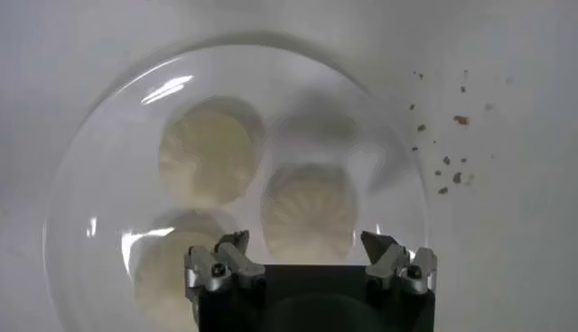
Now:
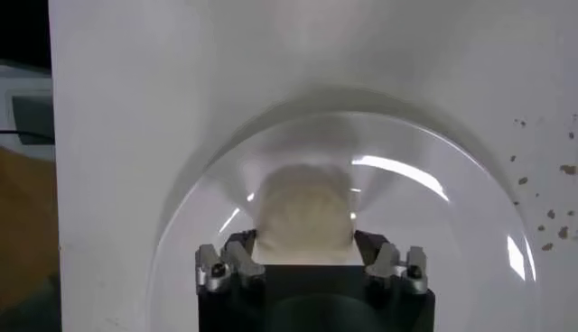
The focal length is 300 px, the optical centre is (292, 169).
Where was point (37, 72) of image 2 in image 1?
out of view
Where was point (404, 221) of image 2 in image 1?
[308, 159]
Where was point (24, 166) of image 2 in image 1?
out of view
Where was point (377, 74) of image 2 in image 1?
[288, 22]
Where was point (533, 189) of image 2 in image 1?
[430, 136]
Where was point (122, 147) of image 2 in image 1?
[35, 76]
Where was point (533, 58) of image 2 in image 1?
[429, 17]
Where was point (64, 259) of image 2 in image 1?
out of view
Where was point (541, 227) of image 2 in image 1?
[437, 172]
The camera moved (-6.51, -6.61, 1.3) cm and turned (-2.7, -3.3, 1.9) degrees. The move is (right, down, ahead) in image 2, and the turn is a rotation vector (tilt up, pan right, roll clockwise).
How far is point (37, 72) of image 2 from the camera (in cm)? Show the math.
Same point in image 1: out of view, so can't triangulate
Depth by eye: about 68.8 cm
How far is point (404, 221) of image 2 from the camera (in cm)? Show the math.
Same point in image 1: (308, 159)
Lens distortion: small
With the camera's turn undone = (308, 159) rotated by (2.7, 3.3, -1.9) degrees = (325, 144)
Shift in x = 325 - 404 = -79 px
Pixels from centre = 325 - 292 = 33 px
Depth = (focal length * move right - pixels from centre * move ahead) / shift = (300 * (-6.51) - 33 * 1.3) / (-79) = (-1953 - 42.9) / (-79) = -1995.9 / (-79) = 25.3 cm
